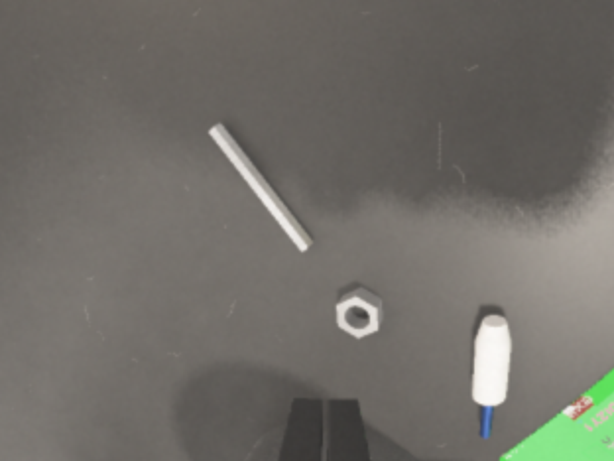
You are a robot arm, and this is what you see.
[request] Is point <42, 186> nearer to the point the photo was taken from than the plug at <491, 367>? Answer yes or no.
[reply] No
[request] What distance is the nut at <357, 322> from the camera at? Use mm. Digits only.
[reply] 165
[request] Which lies at a shorter distance from the camera: point <205, 95> or point <471, 91>?
[reply] point <471, 91>
[request] What is the direct line distance between point <471, 91> and the plug at <491, 367>? Use mm. Digits only.
[reply] 79
[request] How far off is point <142, 239> from whoever took this picture? Use mm. Digits only.
[reply] 189
[request] How far is point <256, 300> from me, looking through this camera? Use mm. Digits only.
[reply] 180
[request] Where along the depth axis is point <193, 290>, counting from the camera? Use mm. Digits only.
[reply] 189
[request] Range to point <81, 241>? Use mm. Digits only.
[reply] 203
